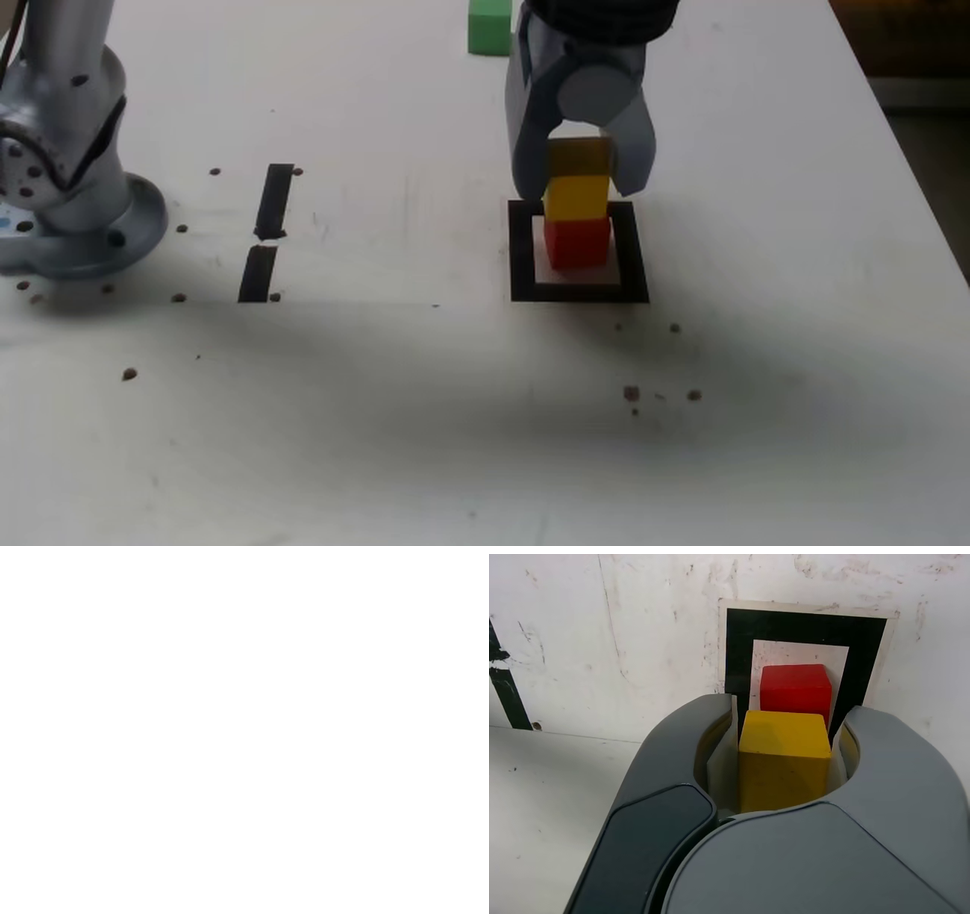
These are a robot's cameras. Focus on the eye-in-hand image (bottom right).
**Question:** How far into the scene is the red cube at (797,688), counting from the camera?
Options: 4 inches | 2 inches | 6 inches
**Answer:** 6 inches

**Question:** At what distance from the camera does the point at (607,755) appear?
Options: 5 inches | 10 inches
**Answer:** 10 inches

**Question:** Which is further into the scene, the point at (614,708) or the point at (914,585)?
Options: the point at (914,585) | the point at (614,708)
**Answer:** the point at (614,708)

